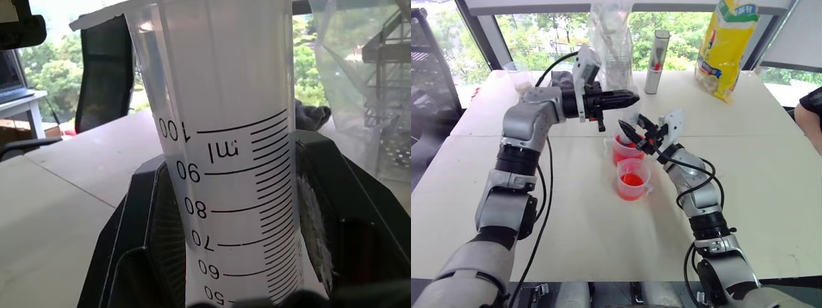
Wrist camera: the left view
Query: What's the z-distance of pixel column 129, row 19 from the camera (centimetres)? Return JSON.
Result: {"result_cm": 7.7}
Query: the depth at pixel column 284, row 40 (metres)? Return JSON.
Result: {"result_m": 0.078}
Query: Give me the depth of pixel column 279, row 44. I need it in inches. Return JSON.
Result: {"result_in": 3.0}
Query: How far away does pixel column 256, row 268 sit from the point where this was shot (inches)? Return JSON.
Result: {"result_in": 3.6}
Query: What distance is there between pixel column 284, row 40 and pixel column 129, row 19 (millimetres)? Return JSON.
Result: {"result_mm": 36}
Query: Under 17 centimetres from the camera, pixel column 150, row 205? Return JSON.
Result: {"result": true}
